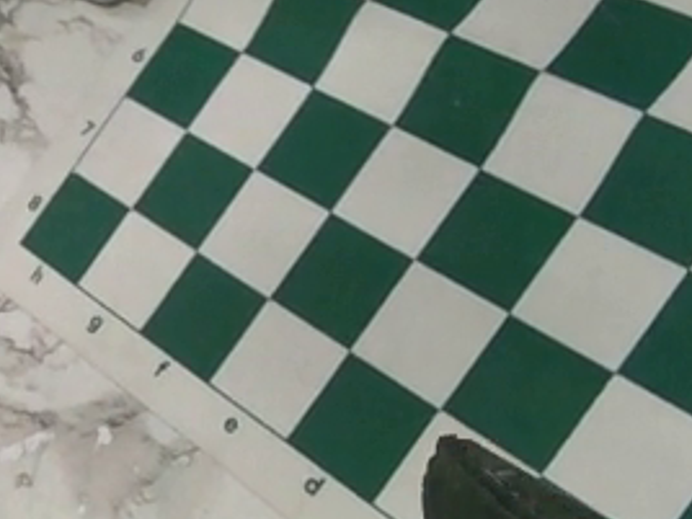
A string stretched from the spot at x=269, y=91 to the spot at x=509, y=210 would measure 10.7 cm.
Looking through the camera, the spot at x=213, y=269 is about 41.0 cm away.
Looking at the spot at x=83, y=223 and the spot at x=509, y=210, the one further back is the spot at x=83, y=223.
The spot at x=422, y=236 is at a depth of 38.6 cm.
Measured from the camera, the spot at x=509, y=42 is 40.2 cm away.
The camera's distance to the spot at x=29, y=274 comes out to 43.9 cm.
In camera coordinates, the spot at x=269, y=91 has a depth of 43.0 cm.
